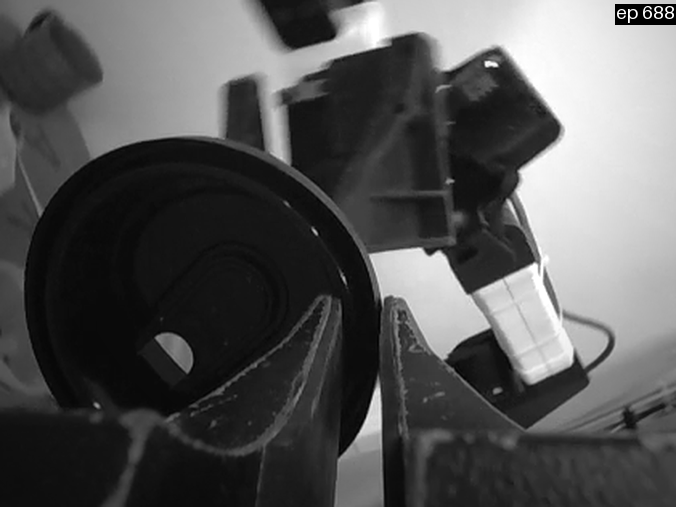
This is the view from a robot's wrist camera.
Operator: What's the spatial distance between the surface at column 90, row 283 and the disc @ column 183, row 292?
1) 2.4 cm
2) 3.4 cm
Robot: 1)
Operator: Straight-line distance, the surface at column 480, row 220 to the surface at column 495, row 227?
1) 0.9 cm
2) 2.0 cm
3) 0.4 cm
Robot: 2)
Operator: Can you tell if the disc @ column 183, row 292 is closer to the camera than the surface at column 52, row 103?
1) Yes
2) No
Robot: 1)
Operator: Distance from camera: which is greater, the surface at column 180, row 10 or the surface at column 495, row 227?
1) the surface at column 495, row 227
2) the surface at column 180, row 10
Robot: 2)
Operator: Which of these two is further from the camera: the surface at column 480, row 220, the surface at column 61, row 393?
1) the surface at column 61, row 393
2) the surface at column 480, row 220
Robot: 2)
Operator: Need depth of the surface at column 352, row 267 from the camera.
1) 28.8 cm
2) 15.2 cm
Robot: 2)
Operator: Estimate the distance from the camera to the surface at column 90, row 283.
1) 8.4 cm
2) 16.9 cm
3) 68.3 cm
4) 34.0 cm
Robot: 2)
